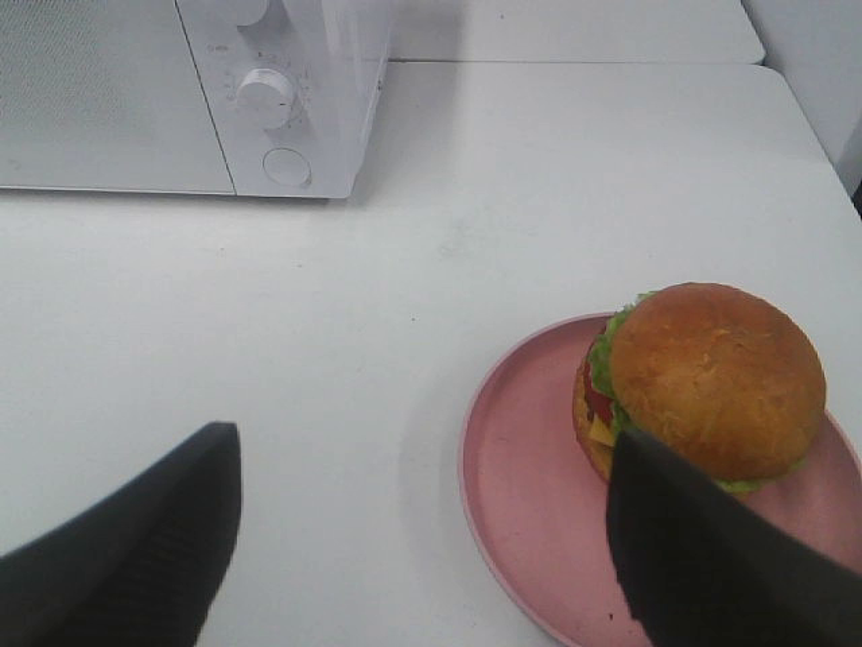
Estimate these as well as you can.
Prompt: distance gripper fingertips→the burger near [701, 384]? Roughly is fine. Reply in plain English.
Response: 22cm from the fingertips.

